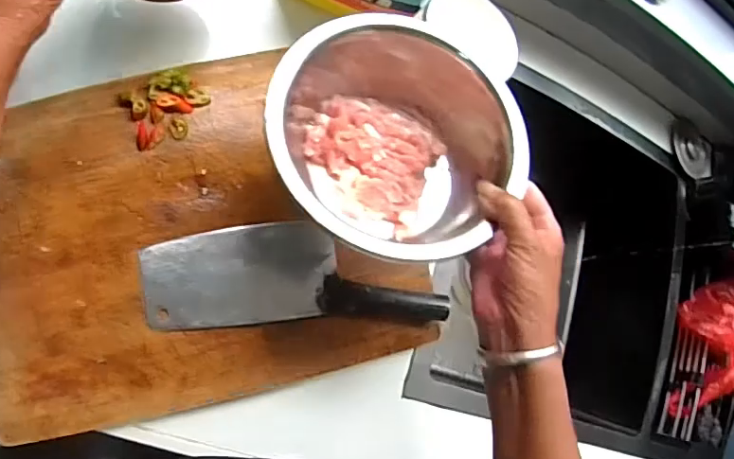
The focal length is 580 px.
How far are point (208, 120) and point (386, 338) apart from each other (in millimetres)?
268

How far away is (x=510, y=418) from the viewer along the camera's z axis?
38.7 cm

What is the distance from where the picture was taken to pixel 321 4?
57.2 centimetres

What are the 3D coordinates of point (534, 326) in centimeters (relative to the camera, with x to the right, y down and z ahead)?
(11.6, 5.9, 37.8)

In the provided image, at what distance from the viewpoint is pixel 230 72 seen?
537mm

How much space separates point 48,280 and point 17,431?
0.468 feet

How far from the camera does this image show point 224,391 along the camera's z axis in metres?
0.499

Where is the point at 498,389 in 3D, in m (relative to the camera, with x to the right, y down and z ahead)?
(0.098, 0.106, 0.396)

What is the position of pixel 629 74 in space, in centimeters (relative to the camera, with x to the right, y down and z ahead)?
(36.0, -20.3, 69.4)

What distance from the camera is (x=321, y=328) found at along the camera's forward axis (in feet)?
1.756

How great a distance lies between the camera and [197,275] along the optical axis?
0.499m

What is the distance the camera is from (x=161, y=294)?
0.488 meters

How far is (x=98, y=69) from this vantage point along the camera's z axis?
517 millimetres

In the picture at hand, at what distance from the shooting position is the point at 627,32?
2.175ft

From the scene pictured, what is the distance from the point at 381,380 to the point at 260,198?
0.700ft
